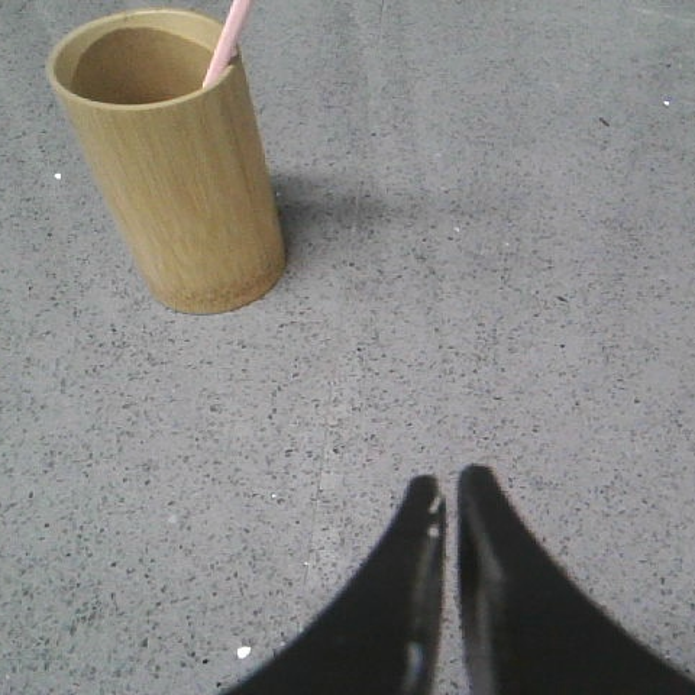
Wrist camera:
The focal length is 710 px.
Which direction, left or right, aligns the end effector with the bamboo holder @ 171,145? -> Left
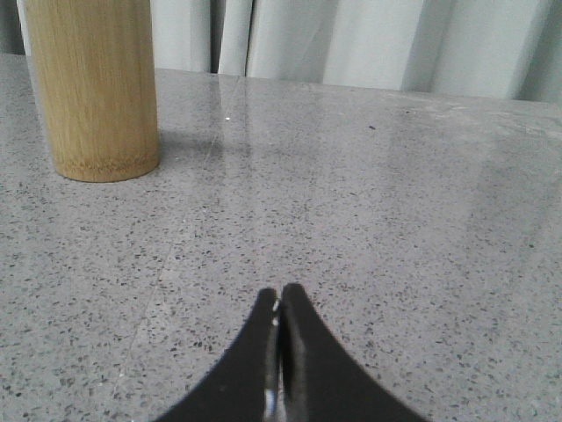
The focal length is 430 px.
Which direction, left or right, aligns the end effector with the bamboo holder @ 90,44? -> Left
